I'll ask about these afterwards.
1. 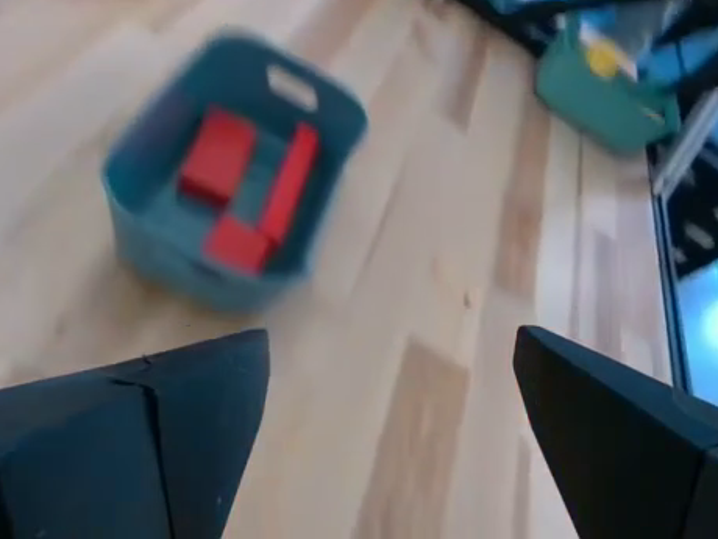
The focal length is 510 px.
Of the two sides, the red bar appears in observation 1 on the left.
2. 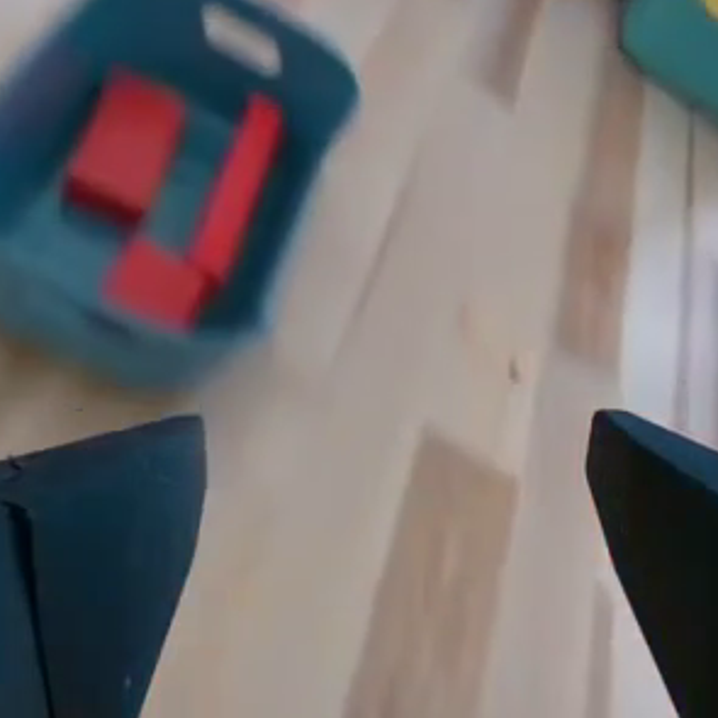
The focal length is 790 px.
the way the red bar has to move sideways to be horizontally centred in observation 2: right.
